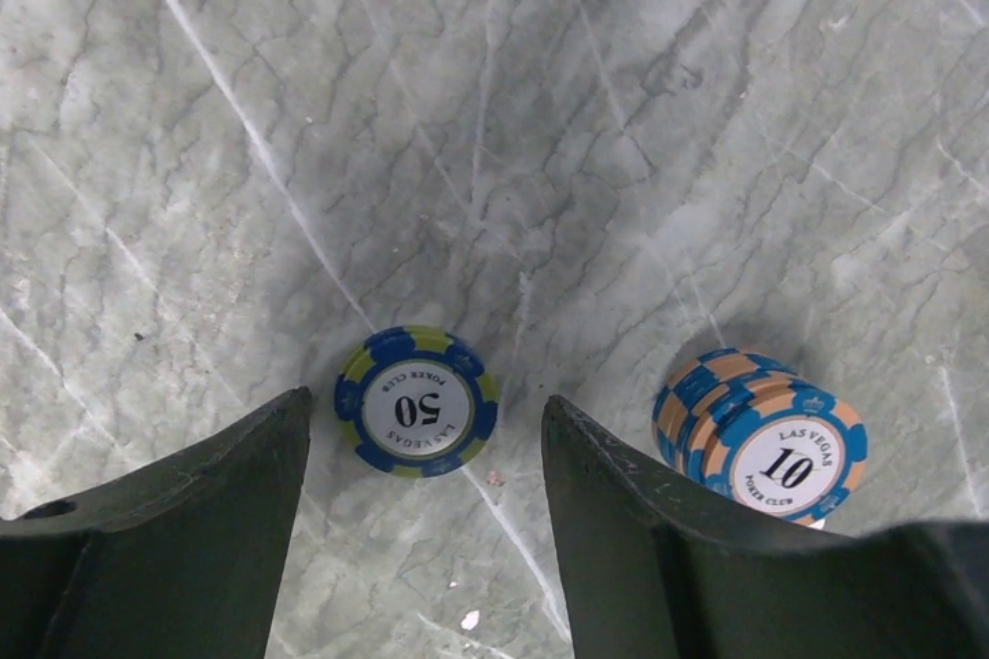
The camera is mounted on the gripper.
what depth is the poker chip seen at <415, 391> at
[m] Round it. 0.15 metres
